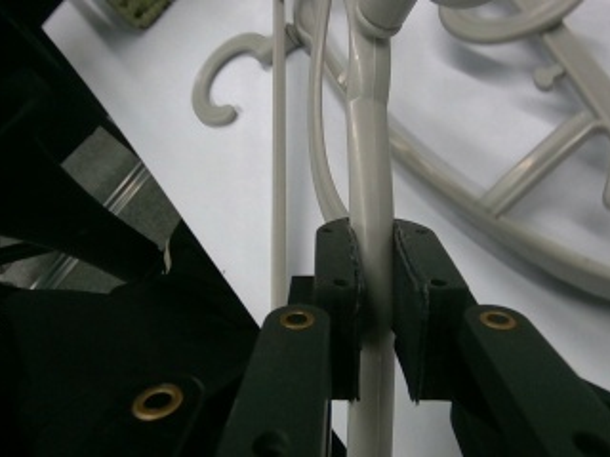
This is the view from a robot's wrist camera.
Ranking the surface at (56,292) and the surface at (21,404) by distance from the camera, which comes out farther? the surface at (56,292)
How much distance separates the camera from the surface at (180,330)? 0.280 m
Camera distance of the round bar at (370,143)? 0.115 m
